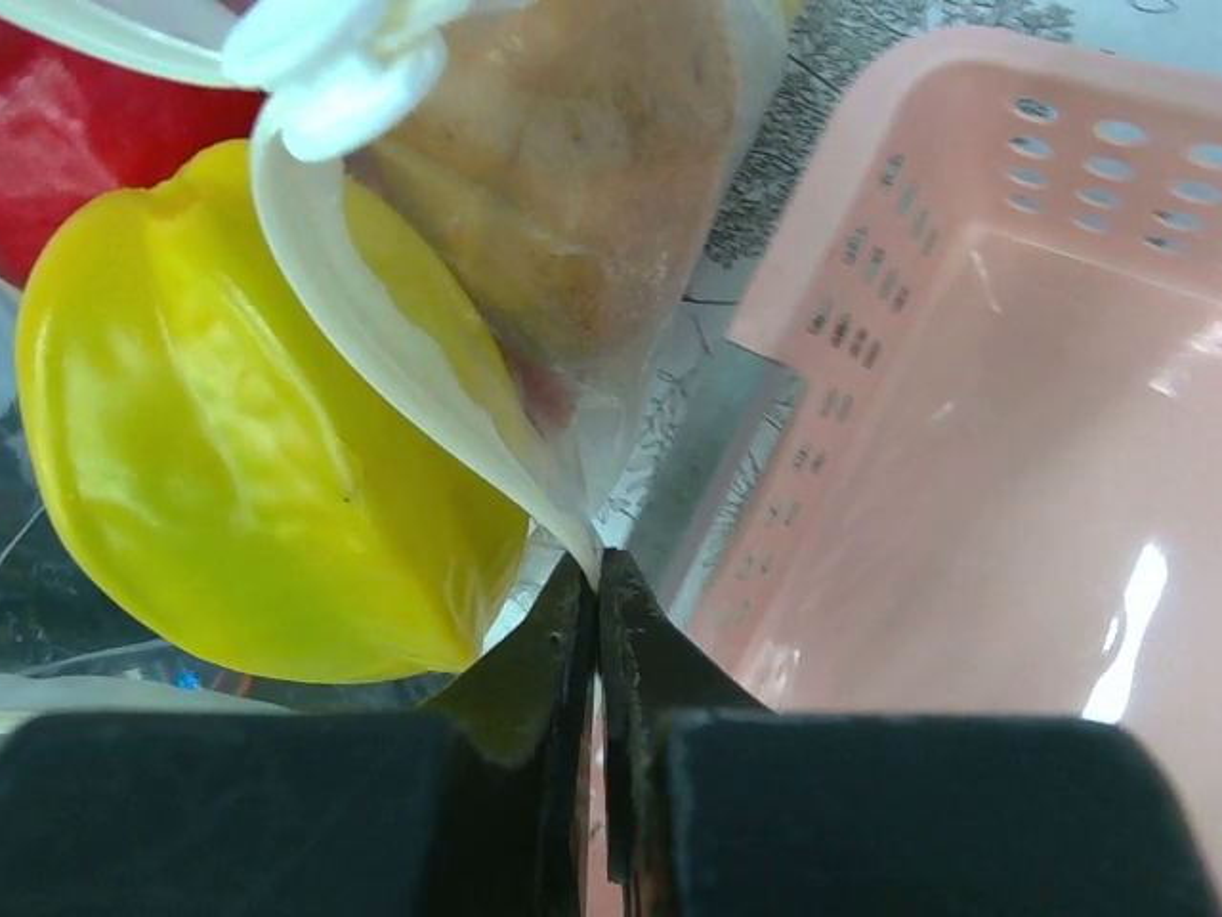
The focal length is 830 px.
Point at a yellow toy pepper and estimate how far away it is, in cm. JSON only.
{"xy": [266, 514], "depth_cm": 11.5}
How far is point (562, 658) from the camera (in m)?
0.09
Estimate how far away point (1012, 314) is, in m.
0.21
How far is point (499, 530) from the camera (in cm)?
13.7
